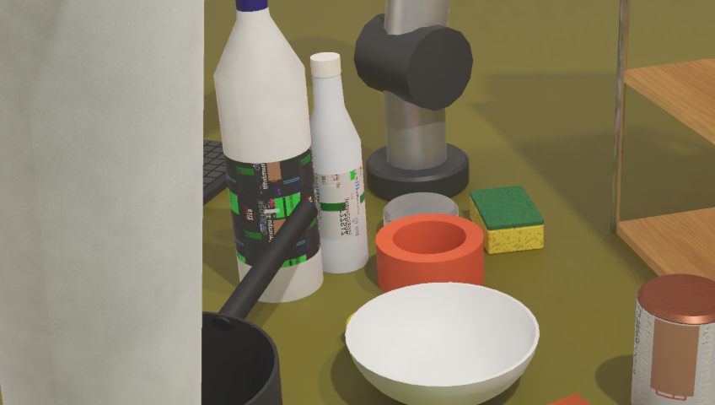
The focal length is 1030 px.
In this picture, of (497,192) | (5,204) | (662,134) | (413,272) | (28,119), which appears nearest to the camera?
(28,119)

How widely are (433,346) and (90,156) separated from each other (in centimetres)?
65.1

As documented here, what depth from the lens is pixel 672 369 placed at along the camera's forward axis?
2.611ft

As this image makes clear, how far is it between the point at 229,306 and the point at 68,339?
48.6 centimetres

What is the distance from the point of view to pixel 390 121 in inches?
48.94

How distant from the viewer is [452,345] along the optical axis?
947 mm

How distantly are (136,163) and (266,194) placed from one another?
659mm

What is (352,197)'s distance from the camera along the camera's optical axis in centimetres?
107.0

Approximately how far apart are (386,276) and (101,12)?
754 millimetres

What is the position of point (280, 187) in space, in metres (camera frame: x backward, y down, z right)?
(-1.002, -0.014, -0.075)

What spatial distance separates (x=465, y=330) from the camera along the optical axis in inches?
37.42

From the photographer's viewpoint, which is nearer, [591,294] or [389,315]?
[389,315]

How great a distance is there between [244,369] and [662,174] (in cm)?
65.6

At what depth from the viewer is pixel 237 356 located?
2.825 feet

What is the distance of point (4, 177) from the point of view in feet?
1.13

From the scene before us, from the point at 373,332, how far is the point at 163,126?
61.0cm

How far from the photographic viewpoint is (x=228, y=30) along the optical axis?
2.03 metres

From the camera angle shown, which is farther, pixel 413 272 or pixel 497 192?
pixel 497 192

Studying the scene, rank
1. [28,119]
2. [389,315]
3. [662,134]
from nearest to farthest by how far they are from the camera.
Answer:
[28,119], [389,315], [662,134]

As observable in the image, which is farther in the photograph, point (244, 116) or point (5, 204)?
point (244, 116)

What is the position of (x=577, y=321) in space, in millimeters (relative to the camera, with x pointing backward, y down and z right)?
(-985, 113, 211)

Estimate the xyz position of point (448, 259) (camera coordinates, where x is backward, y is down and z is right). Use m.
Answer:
(-1.013, 0.056, 0.089)

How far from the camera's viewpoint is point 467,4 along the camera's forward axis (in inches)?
82.63
